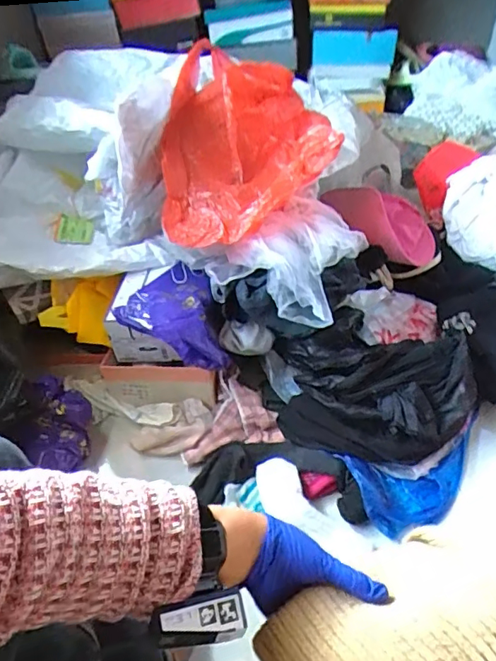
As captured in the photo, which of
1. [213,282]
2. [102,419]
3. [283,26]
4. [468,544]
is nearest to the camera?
[468,544]

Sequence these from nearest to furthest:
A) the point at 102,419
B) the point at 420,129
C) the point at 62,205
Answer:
1. the point at 102,419
2. the point at 62,205
3. the point at 420,129

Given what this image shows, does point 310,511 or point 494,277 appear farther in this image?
point 494,277

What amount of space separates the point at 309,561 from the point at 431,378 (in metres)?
0.611

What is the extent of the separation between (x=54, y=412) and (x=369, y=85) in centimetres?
167.2

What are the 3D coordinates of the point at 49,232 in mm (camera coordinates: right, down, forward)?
(-482, -238, 1247)

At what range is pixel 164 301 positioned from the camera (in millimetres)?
1096

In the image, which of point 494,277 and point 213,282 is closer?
point 213,282

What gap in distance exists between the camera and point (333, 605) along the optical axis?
1.440 feet

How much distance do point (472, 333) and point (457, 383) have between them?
0.643ft

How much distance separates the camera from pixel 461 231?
132.0 centimetres

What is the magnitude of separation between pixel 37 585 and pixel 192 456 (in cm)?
72.8

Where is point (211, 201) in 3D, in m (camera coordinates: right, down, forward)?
(-0.073, -0.258, 1.026)

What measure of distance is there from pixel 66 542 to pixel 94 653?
1.111ft

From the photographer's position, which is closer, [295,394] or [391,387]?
[391,387]

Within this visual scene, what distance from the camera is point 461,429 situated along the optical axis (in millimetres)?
1010

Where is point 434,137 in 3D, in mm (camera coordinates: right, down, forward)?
(693, -717, 1900)

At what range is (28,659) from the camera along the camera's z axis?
1.820 feet

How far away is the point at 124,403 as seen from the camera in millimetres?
1190

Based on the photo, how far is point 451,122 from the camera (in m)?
1.907

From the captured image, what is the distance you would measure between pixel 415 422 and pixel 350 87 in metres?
1.458

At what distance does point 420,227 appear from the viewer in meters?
1.316

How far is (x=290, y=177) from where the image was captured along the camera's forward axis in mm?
951
